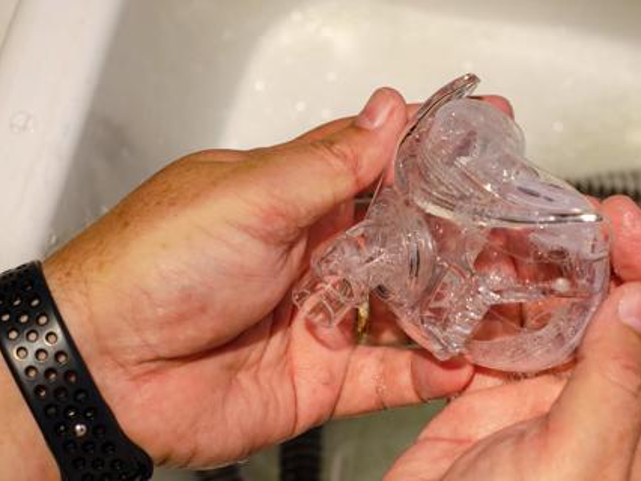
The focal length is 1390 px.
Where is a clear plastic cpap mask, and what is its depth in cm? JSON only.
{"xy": [468, 244], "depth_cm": 49.0}
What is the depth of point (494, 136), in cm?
49.7
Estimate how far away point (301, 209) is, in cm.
48.1
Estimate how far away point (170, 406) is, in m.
0.51
